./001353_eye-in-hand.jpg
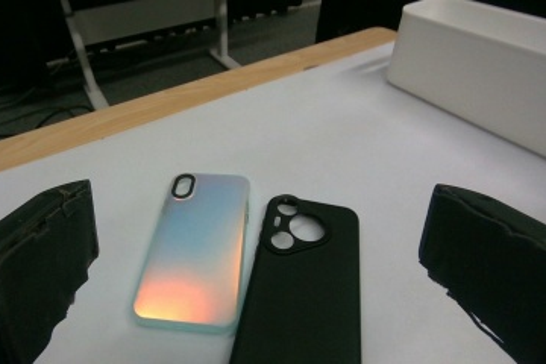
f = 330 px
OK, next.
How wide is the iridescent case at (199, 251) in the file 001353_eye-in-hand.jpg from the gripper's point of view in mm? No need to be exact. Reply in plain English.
Around 74mm across.
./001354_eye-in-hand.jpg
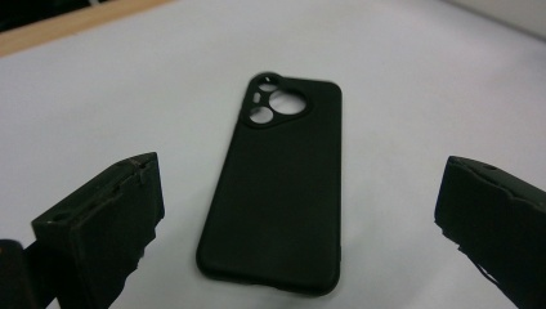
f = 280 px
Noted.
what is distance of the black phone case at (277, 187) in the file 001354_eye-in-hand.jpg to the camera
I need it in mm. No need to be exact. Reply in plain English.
About 173mm from the camera.
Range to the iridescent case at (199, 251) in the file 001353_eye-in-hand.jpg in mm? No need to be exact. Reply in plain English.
Roughly 256mm.
